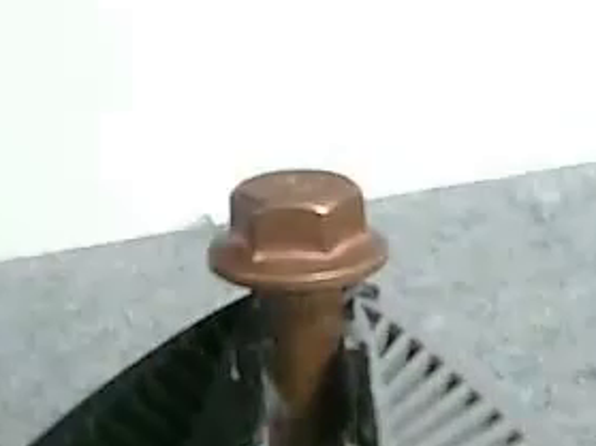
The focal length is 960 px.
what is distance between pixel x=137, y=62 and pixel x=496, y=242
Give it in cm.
Around 18.1 centimetres.

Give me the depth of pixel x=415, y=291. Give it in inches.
Around 15.5 inches.

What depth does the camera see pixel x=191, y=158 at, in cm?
Around 46.1 centimetres.

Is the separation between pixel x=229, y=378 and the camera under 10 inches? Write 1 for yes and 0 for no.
1

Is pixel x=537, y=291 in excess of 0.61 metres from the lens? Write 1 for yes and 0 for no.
0

